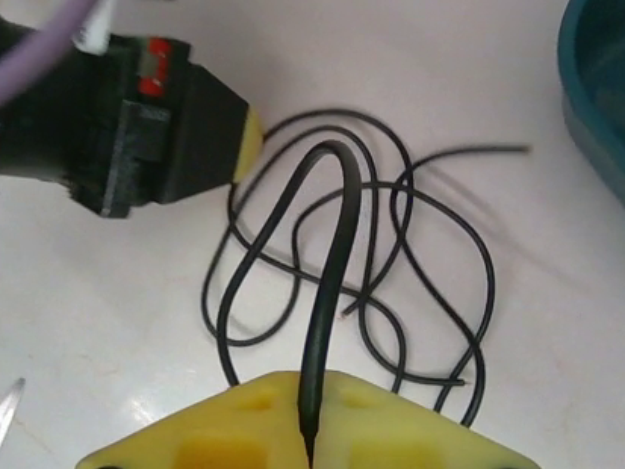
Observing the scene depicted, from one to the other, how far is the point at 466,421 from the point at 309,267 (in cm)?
9.9

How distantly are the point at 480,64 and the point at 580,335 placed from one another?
13.3 cm

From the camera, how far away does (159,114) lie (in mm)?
208

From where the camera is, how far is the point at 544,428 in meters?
0.262

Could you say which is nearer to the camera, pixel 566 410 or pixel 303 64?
pixel 566 410

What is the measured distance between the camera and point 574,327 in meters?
0.263

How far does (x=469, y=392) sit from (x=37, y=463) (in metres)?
0.221

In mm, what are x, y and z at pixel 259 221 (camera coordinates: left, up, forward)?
(27, 7, 301)

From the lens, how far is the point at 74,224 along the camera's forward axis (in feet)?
1.060

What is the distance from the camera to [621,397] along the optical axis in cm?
25.6

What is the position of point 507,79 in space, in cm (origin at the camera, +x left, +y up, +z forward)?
(-9.4, 7.5, 28.2)

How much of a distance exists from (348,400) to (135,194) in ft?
0.488

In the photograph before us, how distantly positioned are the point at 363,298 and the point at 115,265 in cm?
13.3

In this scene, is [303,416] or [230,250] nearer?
[303,416]

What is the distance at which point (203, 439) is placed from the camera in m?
0.074

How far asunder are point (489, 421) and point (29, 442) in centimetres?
23.1

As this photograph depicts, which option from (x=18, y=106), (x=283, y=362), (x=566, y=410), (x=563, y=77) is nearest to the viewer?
(x=18, y=106)

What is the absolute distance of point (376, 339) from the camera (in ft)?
0.923

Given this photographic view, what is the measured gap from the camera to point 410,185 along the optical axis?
0.931 ft

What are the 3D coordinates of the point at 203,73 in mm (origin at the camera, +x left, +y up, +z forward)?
(42, 62, 225)

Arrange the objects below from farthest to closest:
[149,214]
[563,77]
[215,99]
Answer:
[149,214] → [215,99] → [563,77]

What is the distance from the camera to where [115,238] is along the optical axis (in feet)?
1.039

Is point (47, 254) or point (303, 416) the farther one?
point (47, 254)
